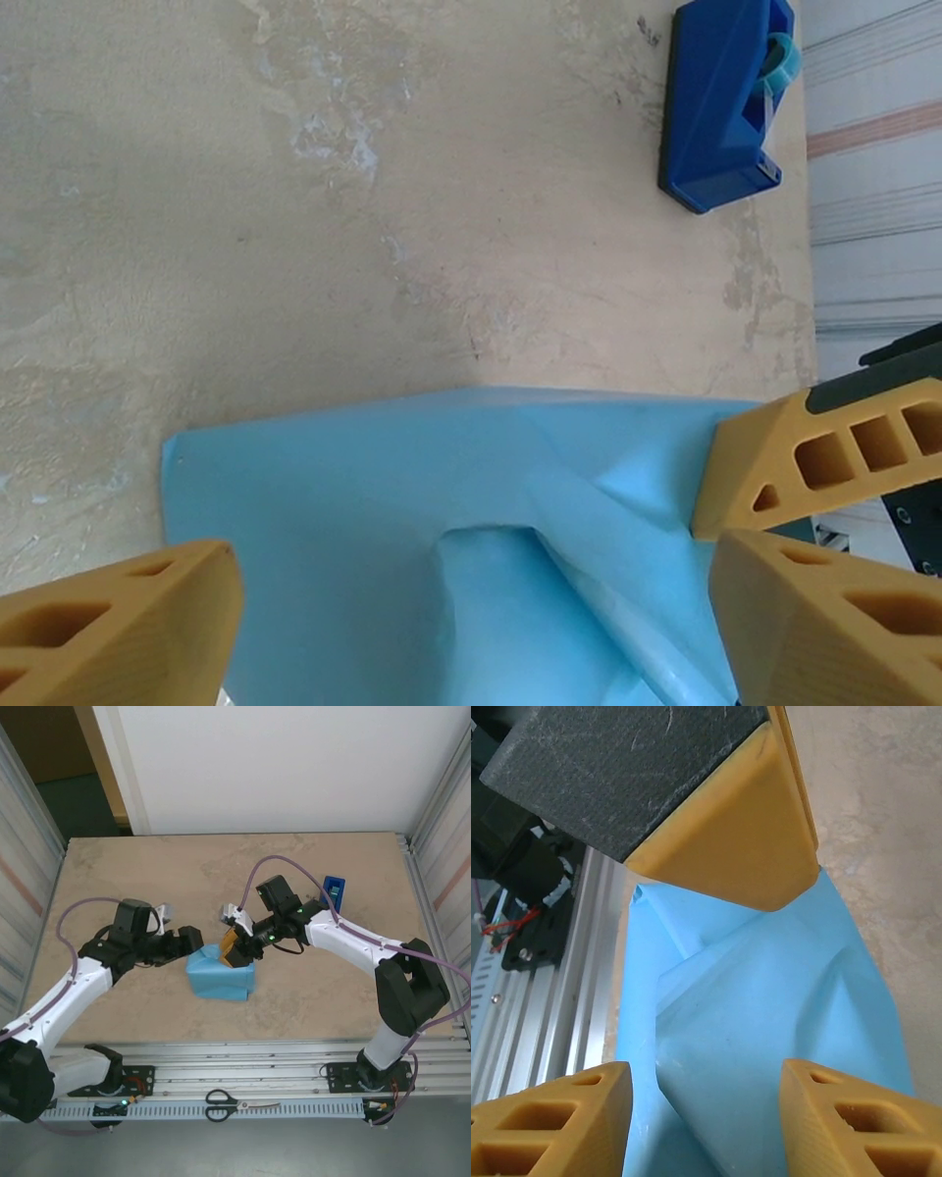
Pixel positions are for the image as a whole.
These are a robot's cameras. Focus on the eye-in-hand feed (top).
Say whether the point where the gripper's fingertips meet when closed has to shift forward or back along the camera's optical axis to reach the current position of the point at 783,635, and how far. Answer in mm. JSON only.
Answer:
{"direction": "back", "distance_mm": 20}

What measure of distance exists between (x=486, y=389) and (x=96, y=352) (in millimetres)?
171

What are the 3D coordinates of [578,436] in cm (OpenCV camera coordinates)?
(2.6, 2.0, 13.2)

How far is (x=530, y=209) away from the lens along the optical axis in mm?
331

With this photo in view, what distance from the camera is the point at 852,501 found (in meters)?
0.122

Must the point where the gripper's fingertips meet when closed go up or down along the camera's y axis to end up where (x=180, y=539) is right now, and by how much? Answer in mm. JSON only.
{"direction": "down", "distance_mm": 29}

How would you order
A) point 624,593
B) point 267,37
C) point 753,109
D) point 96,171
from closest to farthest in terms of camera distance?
point 624,593, point 96,171, point 267,37, point 753,109

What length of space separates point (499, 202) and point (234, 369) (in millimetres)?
168

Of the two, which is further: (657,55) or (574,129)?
(657,55)

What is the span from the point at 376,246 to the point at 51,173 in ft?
0.400

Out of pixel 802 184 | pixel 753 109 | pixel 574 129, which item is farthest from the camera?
pixel 802 184

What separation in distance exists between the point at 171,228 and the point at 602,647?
7.54 inches

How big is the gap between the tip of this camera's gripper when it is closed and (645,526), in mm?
49

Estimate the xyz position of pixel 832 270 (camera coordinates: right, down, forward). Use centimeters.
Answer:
(44.1, -9.4, 68.3)

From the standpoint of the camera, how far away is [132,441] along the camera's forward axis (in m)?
0.195

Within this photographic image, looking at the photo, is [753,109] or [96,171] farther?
[753,109]

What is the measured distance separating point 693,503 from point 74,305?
19.5 cm

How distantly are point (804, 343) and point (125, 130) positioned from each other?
0.638 metres

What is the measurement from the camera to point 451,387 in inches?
11.34

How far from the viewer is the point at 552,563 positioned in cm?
10.9

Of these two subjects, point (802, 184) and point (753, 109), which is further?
point (802, 184)

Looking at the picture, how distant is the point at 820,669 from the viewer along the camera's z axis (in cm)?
6.6

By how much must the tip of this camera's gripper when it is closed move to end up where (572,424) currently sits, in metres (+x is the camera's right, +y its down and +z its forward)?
(0.024, -0.017, 0.041)

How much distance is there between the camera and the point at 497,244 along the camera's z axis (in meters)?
0.312

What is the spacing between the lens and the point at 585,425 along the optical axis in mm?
136

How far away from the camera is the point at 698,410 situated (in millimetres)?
153

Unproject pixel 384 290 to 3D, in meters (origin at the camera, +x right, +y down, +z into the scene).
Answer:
(-0.037, -0.027, 0.264)
